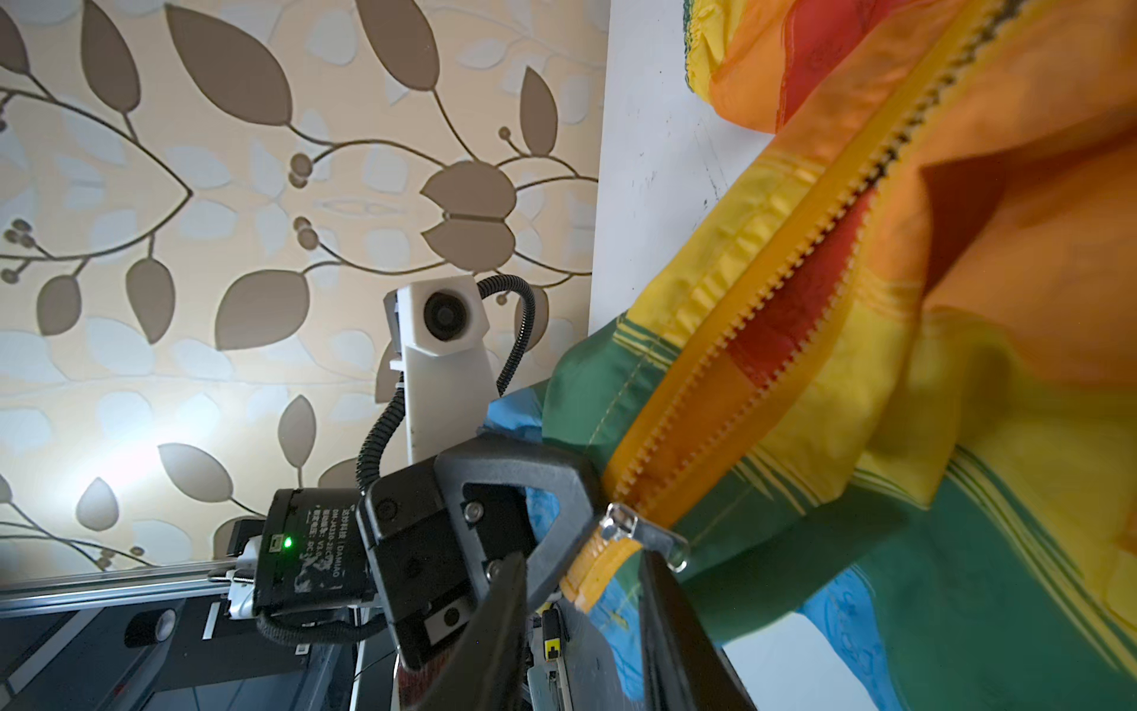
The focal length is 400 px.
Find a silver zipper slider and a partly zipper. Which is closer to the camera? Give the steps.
Silver zipper slider: pixel (622, 524), depth ≈ 11.6 cm
Partly zipper: pixel (862, 164), depth ≈ 9.6 cm
Depths: 9.6 < 11.6
Closer: partly zipper
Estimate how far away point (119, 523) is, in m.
0.602
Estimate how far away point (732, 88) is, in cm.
23.7
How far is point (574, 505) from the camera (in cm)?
12.2
